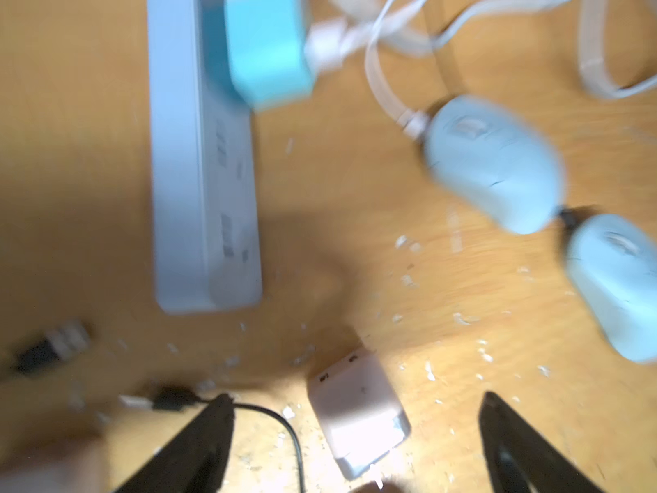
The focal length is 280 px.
### What translation, sideways and vertical only, points the jaws at the loose pale pink charger block?
right 3 mm, then down 37 mm

### Tell me whether the jaws would still fall short of the loose pale pink charger block once pushed 50 mm along their axis. Yes or no?
no

